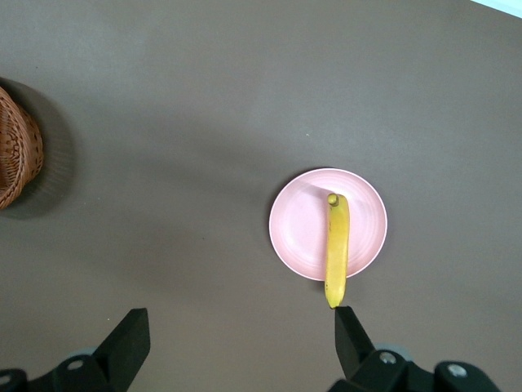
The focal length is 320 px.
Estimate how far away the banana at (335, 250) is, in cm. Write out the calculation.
Real size ≈ 3.2 cm
Edge pixels: (327, 250), (348, 251)
Apparent size = sqrt((348 - 327)^2 + (251 - 250)^2) = 21 px
Distance = focal length * real size / apparent size = 320 * 3.2 / 21 = 48.8 cm
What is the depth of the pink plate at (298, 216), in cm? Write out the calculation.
Real size ≈ 19.6 cm
Edge pixels: (269, 230), (386, 216)
Apparent size = sqrt((386 - 269)^2 + (230 - 216)^2) = 118 px
Distance = focal length * real size / apparent size = 320 * 19.6 / 118 = 53.2 cm
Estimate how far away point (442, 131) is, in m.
0.509
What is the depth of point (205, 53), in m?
0.517
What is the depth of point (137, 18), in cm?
51.5
